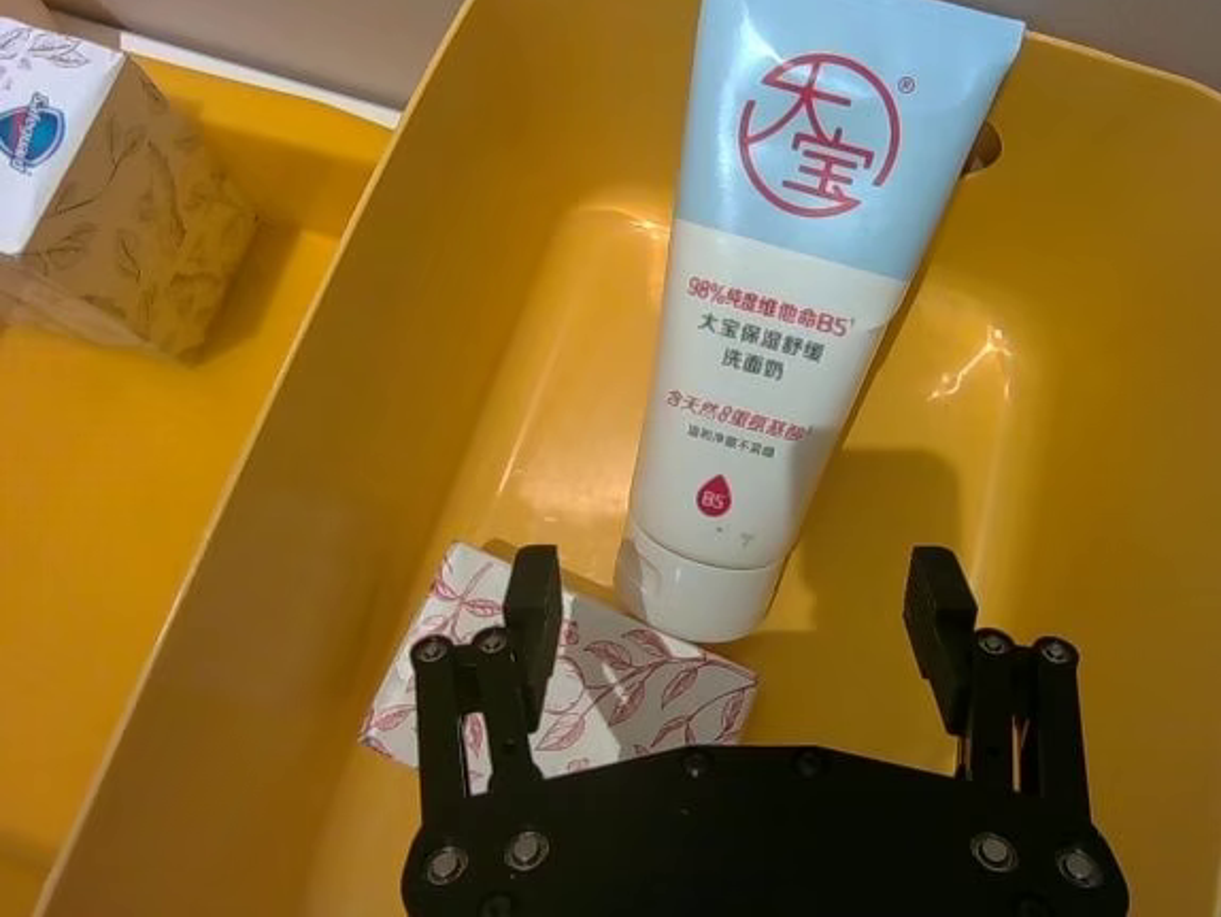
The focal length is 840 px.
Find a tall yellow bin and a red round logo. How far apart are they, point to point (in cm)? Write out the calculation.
Tall yellow bin: pixel (1071, 418), depth ≈ 26.9 cm
Red round logo: pixel (800, 152), depth ≈ 18.9 cm
Gap across the image ≈ 11.6 cm
Depth gap = 26.9 - 18.9 = 8.0 cm
Distance = sqrt(gap across the image^2 + depth gap^2) = sqrt(11.6^2 + 8.0^2) = 14.1 cm
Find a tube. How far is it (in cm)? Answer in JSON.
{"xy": [758, 362], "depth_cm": 20.9}
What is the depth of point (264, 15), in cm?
29.9
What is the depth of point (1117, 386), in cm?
24.4
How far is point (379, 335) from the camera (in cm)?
20.8
